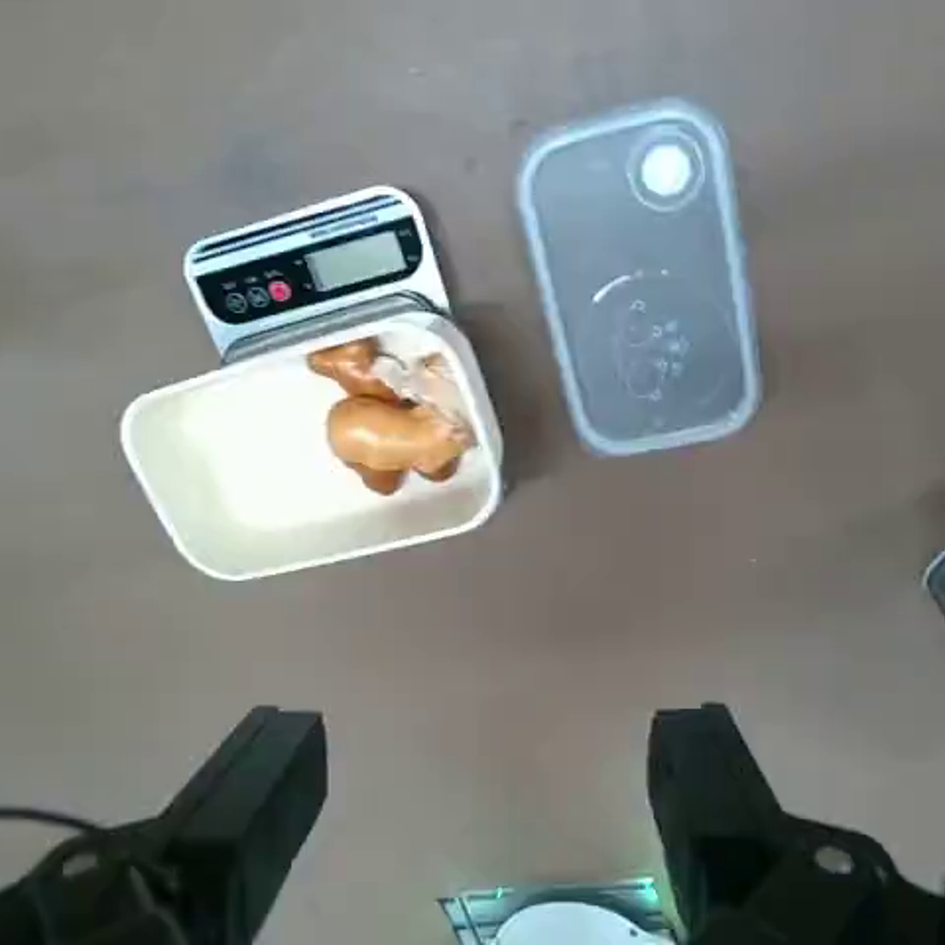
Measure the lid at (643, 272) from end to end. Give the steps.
Physical size ≈ 19.1 cm
Opposite edges: (610, 115), (679, 443)
Size in the image = √((679 - 610)² + (443 - 115)²) = 335 px
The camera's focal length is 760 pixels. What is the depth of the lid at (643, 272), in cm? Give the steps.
Depth = focal length · physical size / size in the image = 760 · 19.1 / 335 = 43.3 cm
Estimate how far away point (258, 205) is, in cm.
44.1
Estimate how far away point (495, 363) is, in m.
0.47
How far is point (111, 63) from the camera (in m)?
0.42
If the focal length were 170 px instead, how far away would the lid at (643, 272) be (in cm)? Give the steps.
Depth = focal length · physical size / size in the image = 170 · 19.1 / 335 = 9.7 cm
